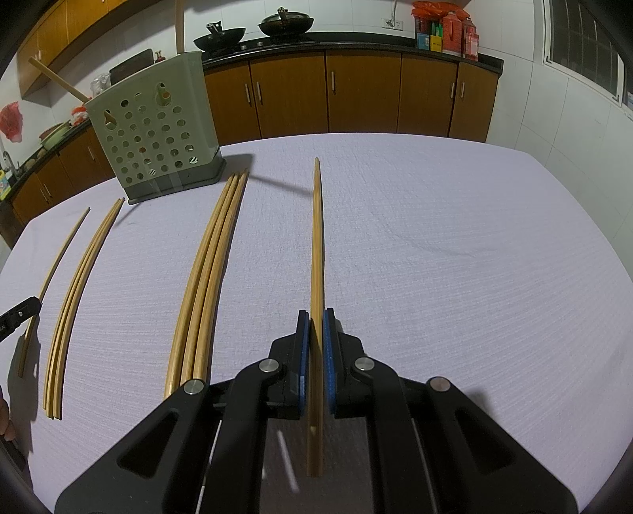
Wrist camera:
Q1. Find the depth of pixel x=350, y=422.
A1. From where the picture was taken, pixel x=350, y=422 is about 3.8 in away.

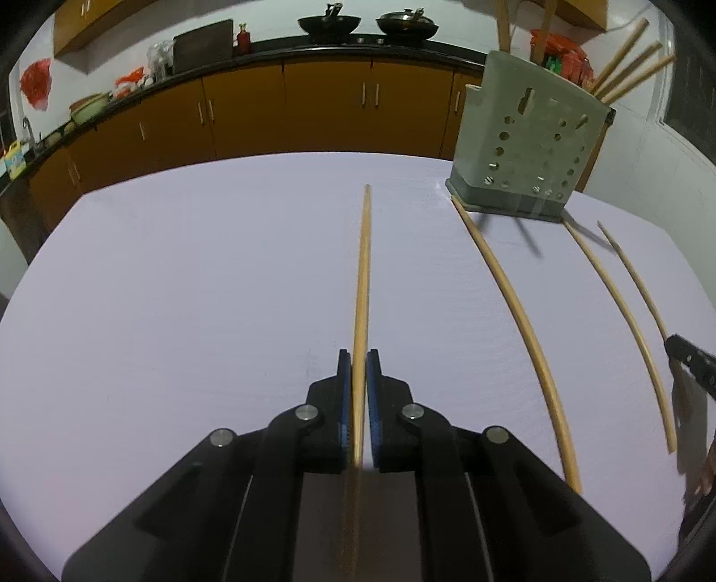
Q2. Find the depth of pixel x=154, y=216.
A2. From where the picture was taken, pixel x=154, y=216 is about 8.3 in away.

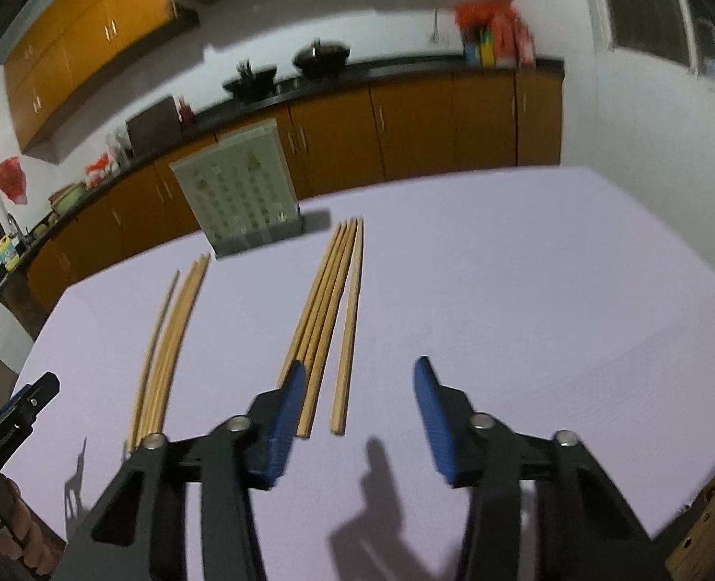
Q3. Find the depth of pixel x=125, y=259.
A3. From where the picture was taken, pixel x=125, y=259 is about 57.8 in away.

